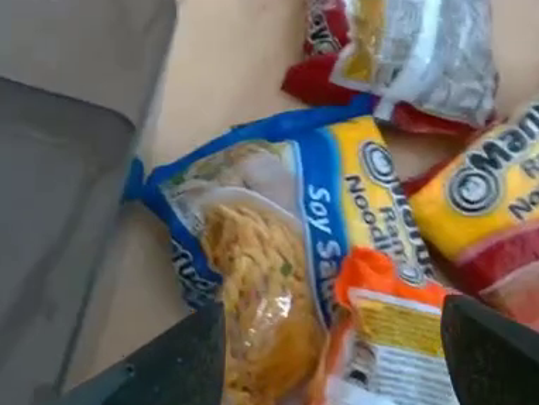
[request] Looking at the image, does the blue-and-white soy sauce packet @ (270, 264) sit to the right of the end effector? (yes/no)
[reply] no
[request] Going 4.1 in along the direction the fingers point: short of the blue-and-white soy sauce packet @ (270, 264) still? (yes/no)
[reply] no
